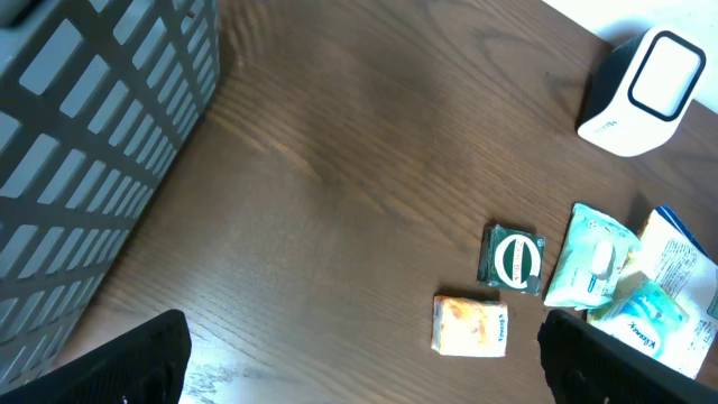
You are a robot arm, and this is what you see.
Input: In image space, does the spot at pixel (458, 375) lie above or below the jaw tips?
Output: Below.
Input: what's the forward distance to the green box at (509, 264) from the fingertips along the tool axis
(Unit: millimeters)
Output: 242 millimeters.
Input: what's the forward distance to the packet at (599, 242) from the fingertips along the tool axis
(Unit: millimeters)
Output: 267 millimeters.
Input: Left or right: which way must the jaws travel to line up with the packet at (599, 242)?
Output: Right.
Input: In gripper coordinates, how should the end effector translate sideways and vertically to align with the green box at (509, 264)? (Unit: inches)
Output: Right 6.1 inches, down 6.0 inches.
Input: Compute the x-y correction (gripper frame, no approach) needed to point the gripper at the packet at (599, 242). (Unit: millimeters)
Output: Right 261 millimeters, down 141 millimeters.
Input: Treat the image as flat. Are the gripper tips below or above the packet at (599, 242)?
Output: Below.
